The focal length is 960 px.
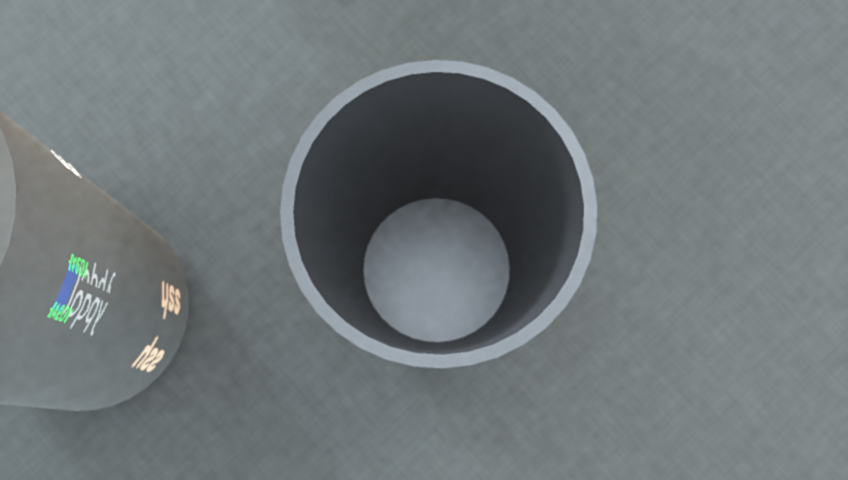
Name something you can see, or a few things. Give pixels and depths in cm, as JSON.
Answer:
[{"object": "cup", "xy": [438, 214], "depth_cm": 30.2}]

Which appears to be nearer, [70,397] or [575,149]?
[575,149]

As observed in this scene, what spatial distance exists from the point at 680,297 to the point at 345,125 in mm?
127

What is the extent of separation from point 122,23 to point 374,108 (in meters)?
0.13

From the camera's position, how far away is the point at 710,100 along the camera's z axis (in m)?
0.31

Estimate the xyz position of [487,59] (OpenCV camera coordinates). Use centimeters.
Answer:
(2.1, -5.9, 31.7)

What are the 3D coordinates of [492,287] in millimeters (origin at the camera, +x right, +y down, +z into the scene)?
(21, 15, 297)

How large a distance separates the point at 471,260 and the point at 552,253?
2.20 inches

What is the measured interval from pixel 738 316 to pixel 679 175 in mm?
48

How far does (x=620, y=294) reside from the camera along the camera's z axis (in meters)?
0.30

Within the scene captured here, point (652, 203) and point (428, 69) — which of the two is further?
point (652, 203)

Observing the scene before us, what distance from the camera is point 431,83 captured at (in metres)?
0.23

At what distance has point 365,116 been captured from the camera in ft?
0.78

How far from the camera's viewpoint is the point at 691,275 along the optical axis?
0.30 m

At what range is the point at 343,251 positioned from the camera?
0.27 m

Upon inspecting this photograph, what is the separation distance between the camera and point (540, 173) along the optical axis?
24.7cm

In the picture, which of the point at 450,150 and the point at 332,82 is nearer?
the point at 450,150

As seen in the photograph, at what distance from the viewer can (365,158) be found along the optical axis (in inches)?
10.16
